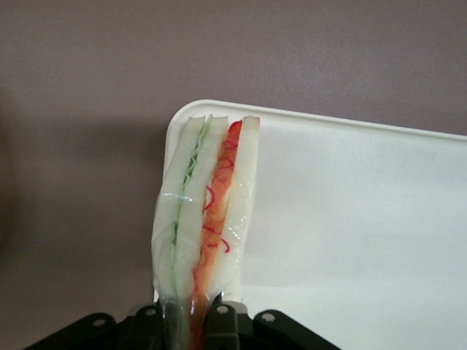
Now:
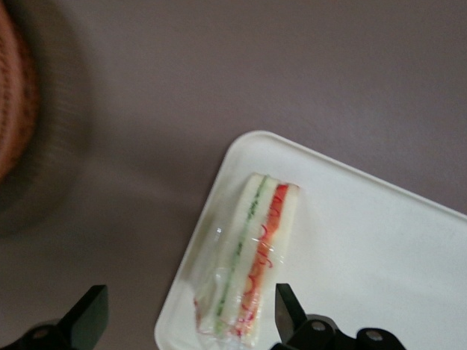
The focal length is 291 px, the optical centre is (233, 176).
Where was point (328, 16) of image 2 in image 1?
out of view
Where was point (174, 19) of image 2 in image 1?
out of view
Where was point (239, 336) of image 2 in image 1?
hidden
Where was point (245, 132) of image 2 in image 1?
[183, 105]
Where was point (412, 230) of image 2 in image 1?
[390, 165]
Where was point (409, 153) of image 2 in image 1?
[367, 81]
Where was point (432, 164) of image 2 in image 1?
[395, 86]
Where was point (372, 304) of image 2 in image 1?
[367, 253]
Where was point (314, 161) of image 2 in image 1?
[266, 118]
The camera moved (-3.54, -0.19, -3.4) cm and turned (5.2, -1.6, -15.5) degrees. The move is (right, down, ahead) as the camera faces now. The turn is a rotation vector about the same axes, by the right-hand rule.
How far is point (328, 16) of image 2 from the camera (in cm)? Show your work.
Same point in image 1: out of view, so can't triangulate
Depth by eye ≈ 27.4 cm
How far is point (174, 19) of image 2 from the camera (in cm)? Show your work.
Same point in image 1: out of view, so can't triangulate
Depth by eye ≈ 28.6 cm
